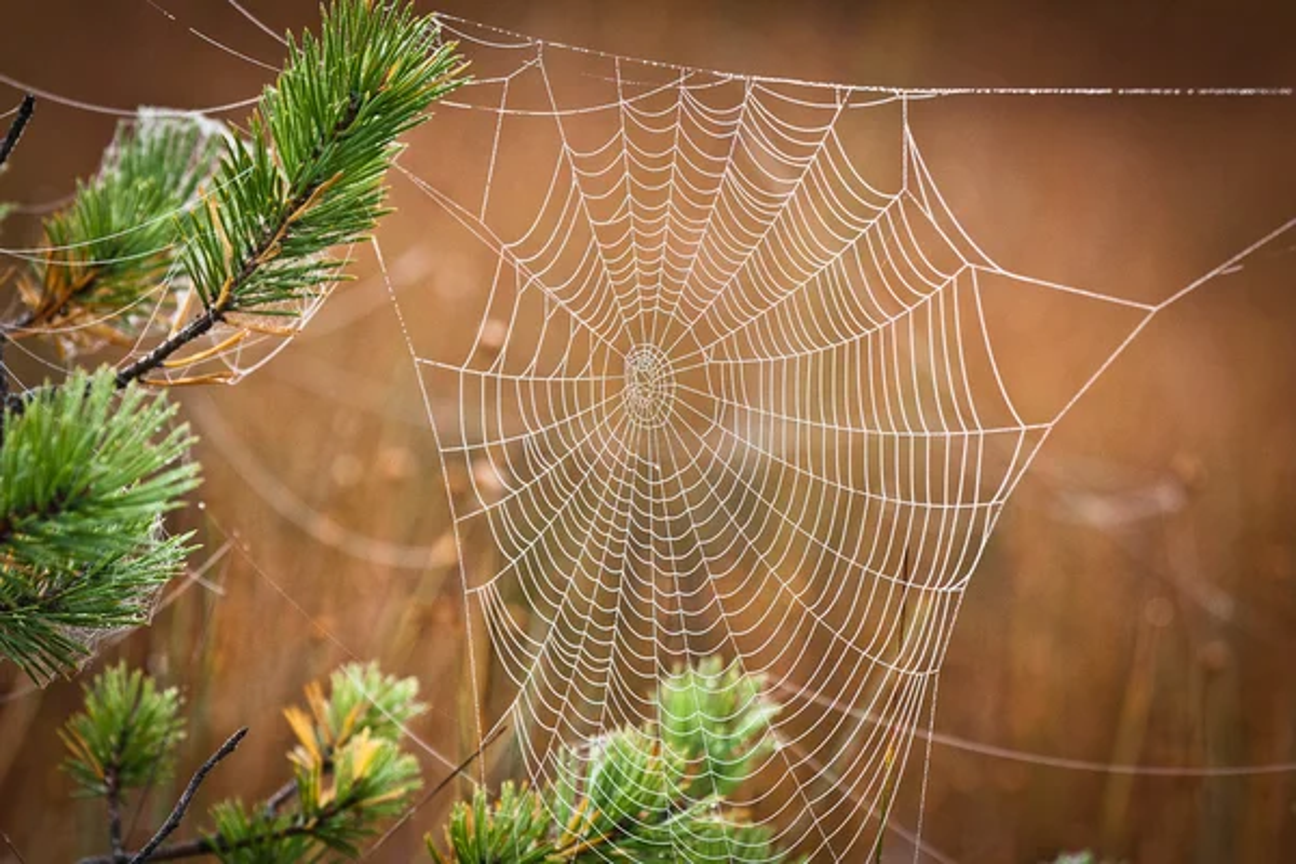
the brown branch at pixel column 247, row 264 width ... 0.005 metres
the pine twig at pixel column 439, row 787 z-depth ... 0.575 metres
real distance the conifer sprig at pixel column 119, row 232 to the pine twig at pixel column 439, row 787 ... 0.237 metres
